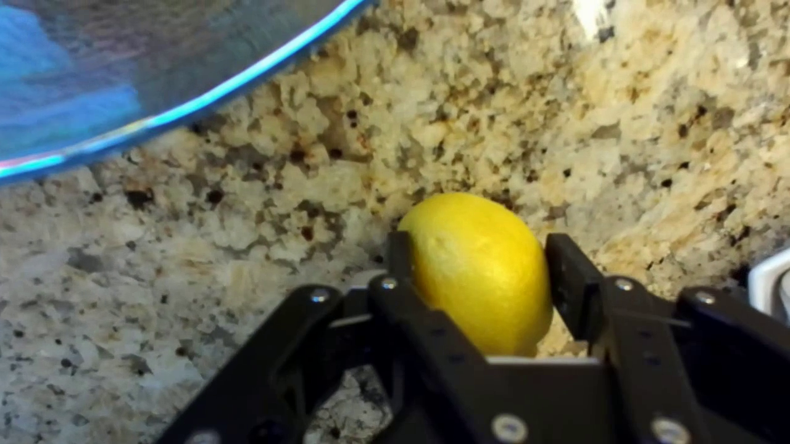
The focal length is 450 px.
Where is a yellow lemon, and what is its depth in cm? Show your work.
Location: (487, 289)
Endpoints: (411, 208), (549, 327)
Apparent span = √((549 − 411)² + (327 − 208)²) = 182 px
Actual span ≈ 6.5 cm
Depth = focal length × actual span / apparent span = 450 × 6.5 / 182 = 16.1 cm
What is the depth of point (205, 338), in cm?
20.5
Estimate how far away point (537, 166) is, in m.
0.198
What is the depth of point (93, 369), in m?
0.203
